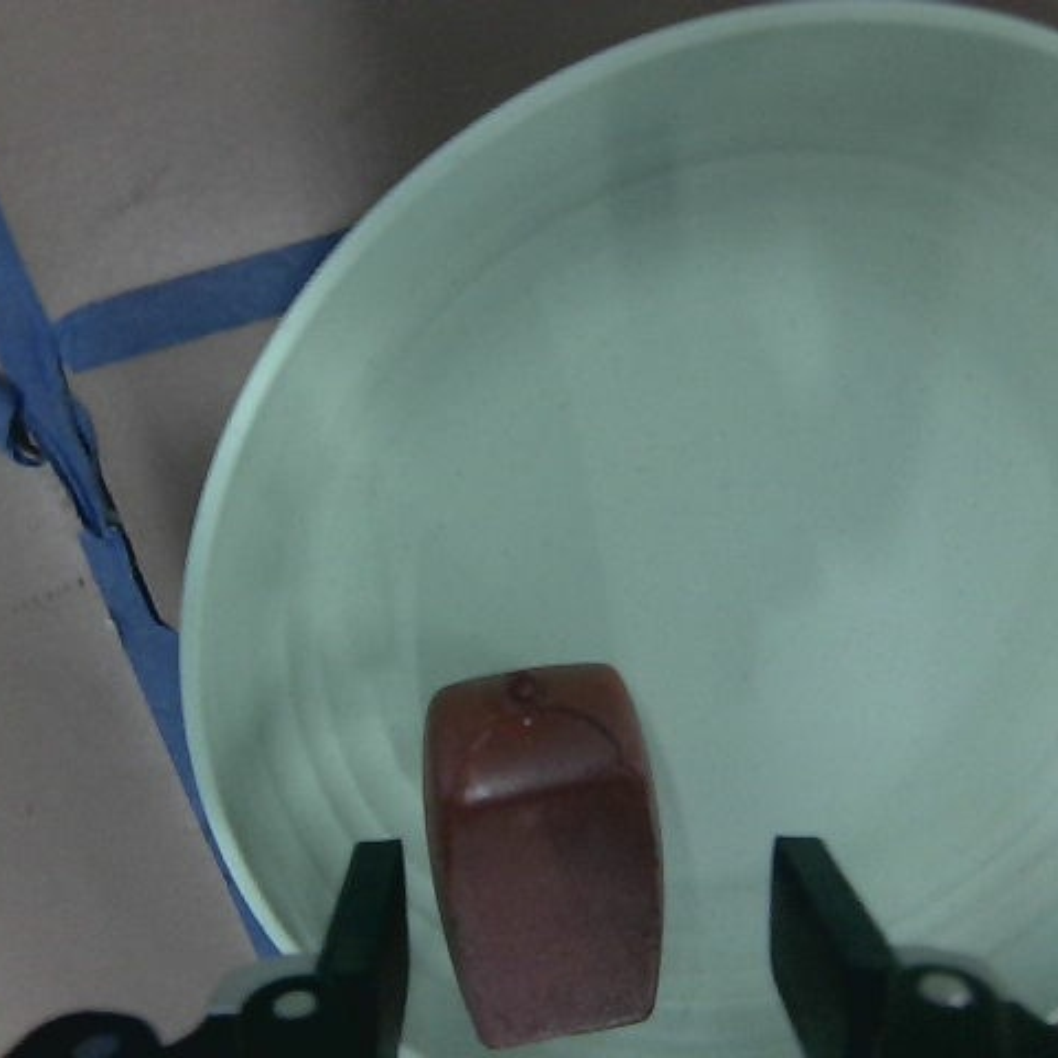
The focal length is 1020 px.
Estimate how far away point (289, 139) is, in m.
0.156
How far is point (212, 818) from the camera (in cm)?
15.8
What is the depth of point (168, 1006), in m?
0.204
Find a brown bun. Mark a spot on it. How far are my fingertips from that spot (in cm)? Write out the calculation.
Where the fingertips would meet: pixel (585, 899), depth: about 16.0 cm
Brown bun: pixel (541, 847), depth: about 14.9 cm
Ahead = object depth - fingertip depth = 14.9 - 16.0 = -1.1 cm
Right of the fingertips: about -0.7 cm
Down from the fingertips: about -1.2 cm
Distance = sqrt(ahead^2 + right^2 + down^2) = sqrt((-1.1)^2 + (-0.7)^2 + (-1.2)^2) = 1.8 cm
